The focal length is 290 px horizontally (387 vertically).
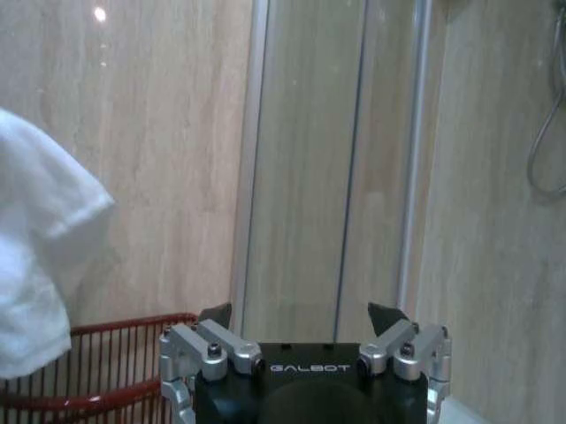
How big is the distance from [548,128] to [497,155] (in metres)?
0.142

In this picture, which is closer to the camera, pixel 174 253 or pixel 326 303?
pixel 326 303

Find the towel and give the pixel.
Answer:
[40,256]

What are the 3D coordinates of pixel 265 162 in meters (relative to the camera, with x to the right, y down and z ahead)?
(-0.046, -0.103, 0.726)

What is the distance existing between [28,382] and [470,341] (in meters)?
1.250

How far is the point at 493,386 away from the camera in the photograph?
37.73 inches

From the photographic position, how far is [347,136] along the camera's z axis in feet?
1.587

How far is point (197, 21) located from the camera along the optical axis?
2.280 feet

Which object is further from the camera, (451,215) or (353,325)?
(451,215)

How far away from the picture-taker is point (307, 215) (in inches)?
22.01

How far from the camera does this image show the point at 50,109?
0.573 metres

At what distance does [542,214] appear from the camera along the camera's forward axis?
89.6 centimetres

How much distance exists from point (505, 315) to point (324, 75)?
35.00 inches

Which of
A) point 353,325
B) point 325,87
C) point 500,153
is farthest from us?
point 500,153

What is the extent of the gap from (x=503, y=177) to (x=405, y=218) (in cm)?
82.5

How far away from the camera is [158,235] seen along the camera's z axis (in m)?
0.691

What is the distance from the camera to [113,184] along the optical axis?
63.6cm

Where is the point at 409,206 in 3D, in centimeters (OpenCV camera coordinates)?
(18.0, -1.1, 41.5)
